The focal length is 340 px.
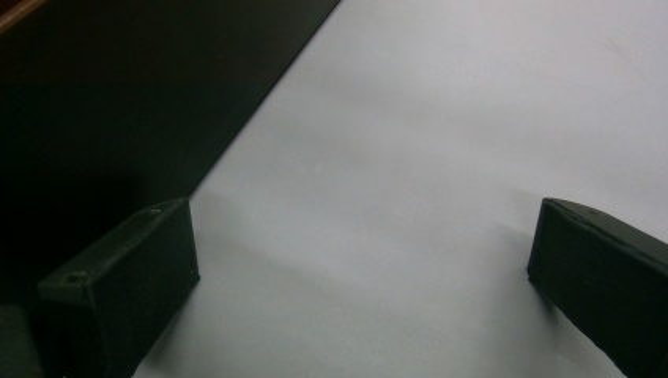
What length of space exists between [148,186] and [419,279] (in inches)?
3.74

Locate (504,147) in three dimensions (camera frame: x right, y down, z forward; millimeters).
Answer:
(70, -17, 140)

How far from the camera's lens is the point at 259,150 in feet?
0.467

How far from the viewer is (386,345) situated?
10.9cm

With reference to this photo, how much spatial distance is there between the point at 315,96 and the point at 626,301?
12.6cm

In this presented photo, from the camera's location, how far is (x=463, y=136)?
0.467ft

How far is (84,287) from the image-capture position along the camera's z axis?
0.176 ft

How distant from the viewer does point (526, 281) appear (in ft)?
0.336

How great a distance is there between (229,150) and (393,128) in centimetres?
6.9

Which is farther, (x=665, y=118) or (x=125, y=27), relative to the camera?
(x=665, y=118)

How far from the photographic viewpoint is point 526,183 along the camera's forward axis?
0.133 meters

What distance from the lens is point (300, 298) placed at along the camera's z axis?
4.57 inches

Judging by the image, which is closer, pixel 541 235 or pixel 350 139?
pixel 541 235

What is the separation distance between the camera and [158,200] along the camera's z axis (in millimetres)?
116

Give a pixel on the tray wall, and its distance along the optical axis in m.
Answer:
(118, 95), 0.090 m

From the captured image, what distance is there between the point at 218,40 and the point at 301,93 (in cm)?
4.8

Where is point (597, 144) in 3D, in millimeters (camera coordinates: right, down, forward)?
(109, -18, 139)

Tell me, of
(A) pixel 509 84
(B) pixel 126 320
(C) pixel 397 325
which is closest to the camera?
(B) pixel 126 320
